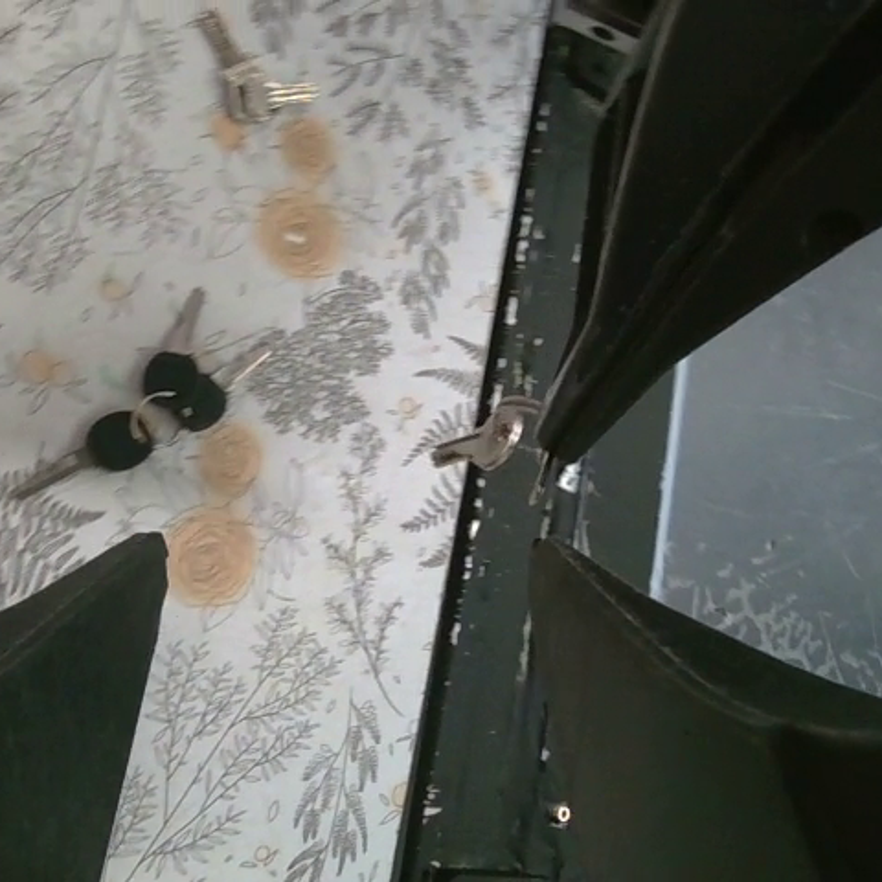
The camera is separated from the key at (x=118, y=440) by 30.1 cm.
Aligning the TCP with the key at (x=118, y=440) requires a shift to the left.
